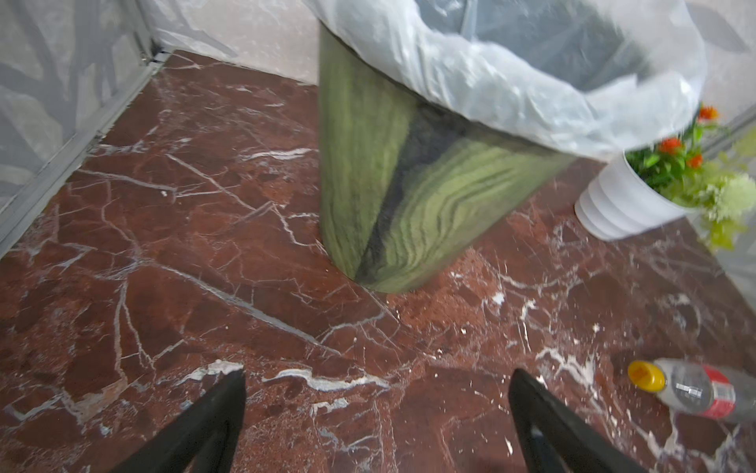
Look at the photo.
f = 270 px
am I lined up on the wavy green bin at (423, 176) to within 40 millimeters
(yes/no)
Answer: No
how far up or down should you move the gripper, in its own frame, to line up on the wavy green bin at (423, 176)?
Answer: 4.5 centimeters up
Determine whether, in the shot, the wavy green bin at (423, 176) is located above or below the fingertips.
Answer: Above
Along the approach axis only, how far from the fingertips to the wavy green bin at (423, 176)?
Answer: 9.8 centimeters
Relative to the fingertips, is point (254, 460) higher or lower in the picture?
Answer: Lower
